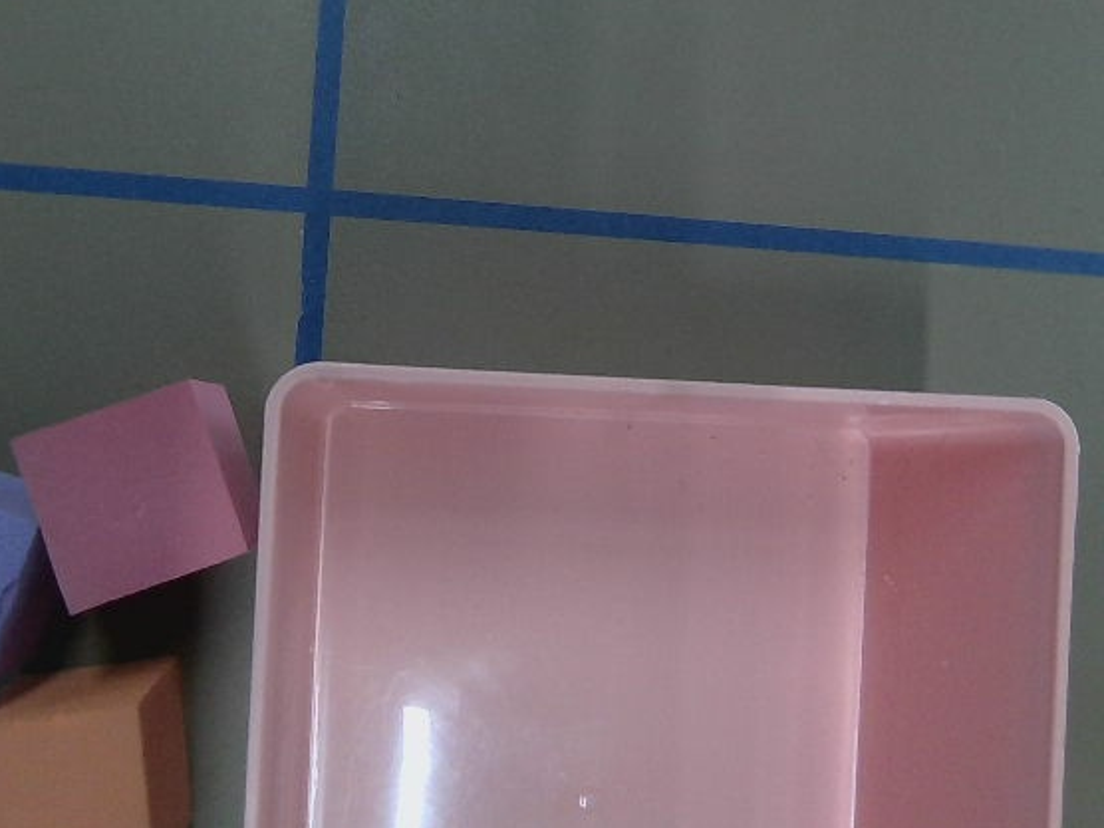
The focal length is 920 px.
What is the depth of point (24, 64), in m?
0.35
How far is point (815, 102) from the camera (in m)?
0.38
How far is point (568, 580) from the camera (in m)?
0.37
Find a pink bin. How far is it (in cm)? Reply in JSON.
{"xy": [598, 630], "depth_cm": 36.9}
